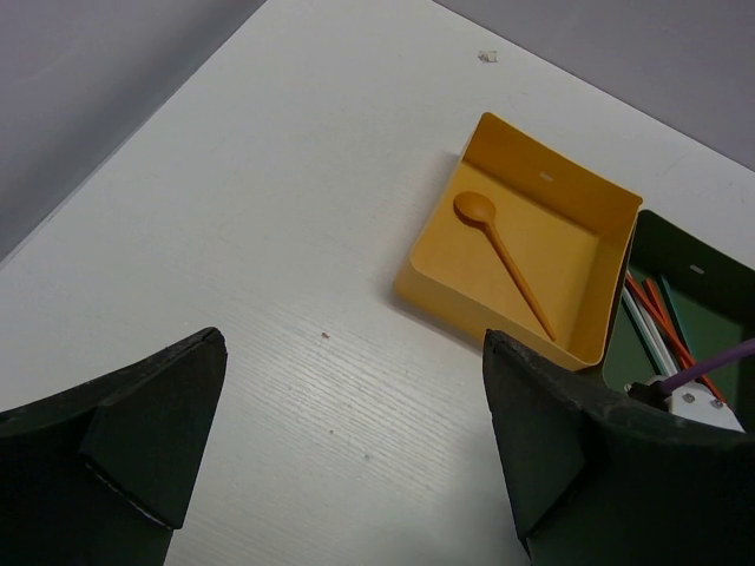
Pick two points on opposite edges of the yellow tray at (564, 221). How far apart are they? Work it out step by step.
Actual size ≈ 18.8 cm
Opposite edges: (440, 202), (613, 295)
Size in the image = √((613 − 440)² + (295 − 202)²) = 196 px
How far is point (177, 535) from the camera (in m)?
0.317
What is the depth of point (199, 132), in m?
0.453
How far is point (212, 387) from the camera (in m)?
0.137
